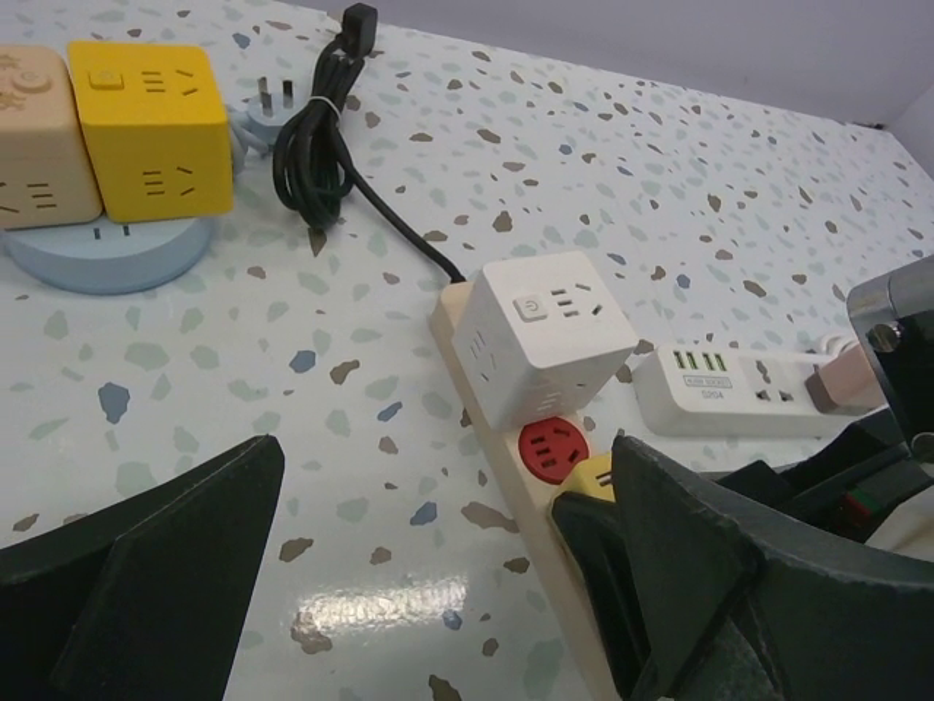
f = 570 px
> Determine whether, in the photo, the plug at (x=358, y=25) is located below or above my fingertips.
above
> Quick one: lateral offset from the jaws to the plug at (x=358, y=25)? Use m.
left 0.083 meters
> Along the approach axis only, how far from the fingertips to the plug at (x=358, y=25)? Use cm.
41.7 centimeters
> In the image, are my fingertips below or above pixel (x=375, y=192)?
below
